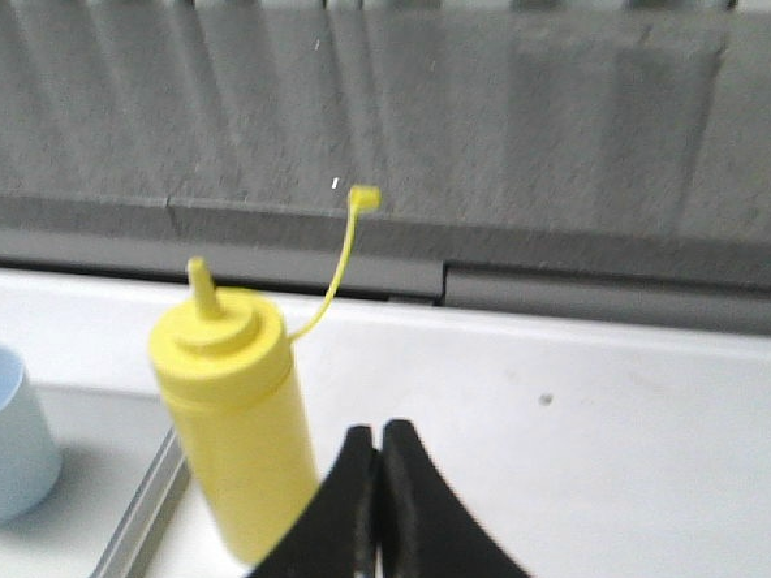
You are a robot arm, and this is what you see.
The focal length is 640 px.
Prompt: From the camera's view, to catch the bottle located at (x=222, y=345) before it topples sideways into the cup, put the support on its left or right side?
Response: left

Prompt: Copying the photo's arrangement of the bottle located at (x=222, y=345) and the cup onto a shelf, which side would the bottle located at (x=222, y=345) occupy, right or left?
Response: right

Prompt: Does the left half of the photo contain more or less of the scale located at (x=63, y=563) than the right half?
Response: more

